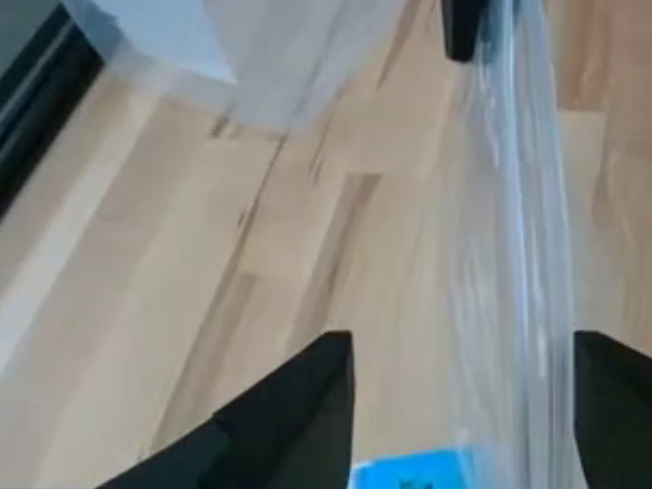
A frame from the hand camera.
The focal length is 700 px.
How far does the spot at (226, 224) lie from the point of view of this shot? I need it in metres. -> 0.365 metres
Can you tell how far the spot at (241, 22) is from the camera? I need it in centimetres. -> 33.2 centimetres
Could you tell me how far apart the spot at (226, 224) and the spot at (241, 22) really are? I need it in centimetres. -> 10.1 centimetres
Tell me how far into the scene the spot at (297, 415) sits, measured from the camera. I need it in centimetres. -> 7.7 centimetres
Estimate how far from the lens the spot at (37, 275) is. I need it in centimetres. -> 36.8 centimetres
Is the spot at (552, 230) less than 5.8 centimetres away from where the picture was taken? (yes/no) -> no
